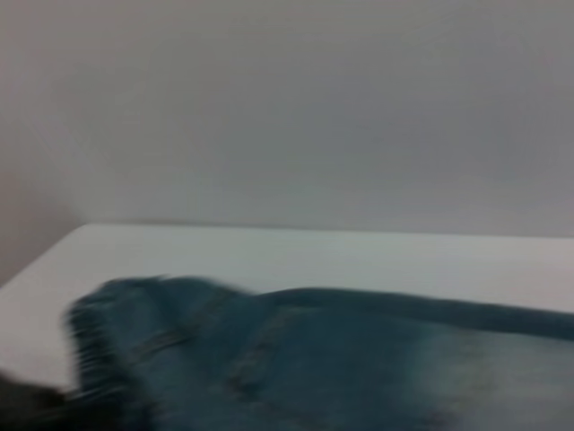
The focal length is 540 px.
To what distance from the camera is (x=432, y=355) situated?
1.103 feet

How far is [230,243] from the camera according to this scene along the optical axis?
550 millimetres

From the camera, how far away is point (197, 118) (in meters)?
0.47

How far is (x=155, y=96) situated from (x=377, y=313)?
0.26 meters

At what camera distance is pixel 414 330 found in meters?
0.36

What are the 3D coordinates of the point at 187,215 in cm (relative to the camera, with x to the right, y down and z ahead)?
(-11.6, -0.1, 59.6)

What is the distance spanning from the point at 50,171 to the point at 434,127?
0.49 m

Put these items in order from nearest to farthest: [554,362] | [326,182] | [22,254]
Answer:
[554,362] < [326,182] < [22,254]

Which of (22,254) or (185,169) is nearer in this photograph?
(185,169)

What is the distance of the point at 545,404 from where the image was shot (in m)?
0.28

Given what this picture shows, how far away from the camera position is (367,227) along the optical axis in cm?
47.1

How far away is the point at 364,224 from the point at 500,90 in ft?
0.58

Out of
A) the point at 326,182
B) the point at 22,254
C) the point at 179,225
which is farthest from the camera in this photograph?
the point at 22,254

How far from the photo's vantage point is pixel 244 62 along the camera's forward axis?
1.298 ft

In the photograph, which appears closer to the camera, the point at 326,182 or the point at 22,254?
the point at 326,182

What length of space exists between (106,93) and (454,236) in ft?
1.08

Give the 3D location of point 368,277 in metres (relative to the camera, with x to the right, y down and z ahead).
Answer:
(0.058, 0.048, 0.423)

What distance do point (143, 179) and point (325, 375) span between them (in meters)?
0.32

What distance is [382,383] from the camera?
1.091 feet

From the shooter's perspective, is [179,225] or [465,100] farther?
[179,225]

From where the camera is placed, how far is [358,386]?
33.7 centimetres

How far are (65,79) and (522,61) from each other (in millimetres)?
399

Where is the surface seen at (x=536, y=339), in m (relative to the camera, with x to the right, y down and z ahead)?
(0.141, 0.071, 0.318)
